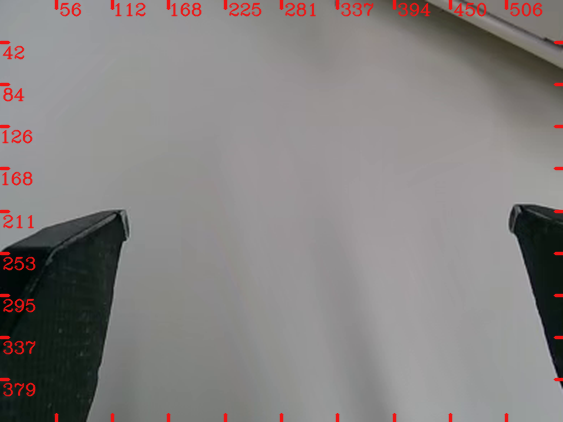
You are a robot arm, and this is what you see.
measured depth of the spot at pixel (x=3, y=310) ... 2.6 in
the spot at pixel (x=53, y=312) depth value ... 2.9 in
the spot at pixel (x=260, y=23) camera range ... 12.5 in
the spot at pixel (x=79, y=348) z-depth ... 3.2 in
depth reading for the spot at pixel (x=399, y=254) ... 8.3 in
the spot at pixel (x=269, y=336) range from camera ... 7.7 in
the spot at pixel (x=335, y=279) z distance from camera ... 8.2 in
